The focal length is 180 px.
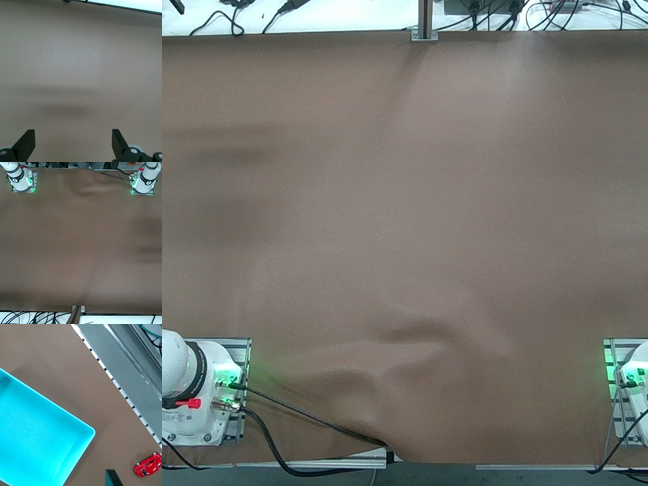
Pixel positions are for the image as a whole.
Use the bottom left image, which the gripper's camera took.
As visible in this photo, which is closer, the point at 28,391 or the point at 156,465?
the point at 28,391

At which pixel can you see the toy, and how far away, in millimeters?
[149,464], 603 millimeters

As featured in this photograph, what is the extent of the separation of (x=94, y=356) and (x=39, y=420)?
272mm

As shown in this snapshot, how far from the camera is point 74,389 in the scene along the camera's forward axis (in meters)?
0.583

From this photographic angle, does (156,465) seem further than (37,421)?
Yes

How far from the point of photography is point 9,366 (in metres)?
0.543

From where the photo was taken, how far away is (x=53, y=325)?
56.9 centimetres

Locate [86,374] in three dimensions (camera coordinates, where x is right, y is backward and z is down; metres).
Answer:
(0.018, -0.591, -0.097)

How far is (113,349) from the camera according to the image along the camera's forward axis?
1396 millimetres

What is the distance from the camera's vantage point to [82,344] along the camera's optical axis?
588 mm

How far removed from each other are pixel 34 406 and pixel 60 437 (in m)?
0.128

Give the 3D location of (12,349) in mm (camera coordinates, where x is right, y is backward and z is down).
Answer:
(-210, -544, -171)

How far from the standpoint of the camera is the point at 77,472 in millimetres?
588

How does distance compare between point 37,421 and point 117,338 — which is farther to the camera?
point 117,338

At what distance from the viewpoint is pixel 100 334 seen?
1.376 m

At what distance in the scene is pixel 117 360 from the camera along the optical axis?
1402 millimetres

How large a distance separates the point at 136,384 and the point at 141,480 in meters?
0.925

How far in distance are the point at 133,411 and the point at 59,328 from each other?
36.0cm
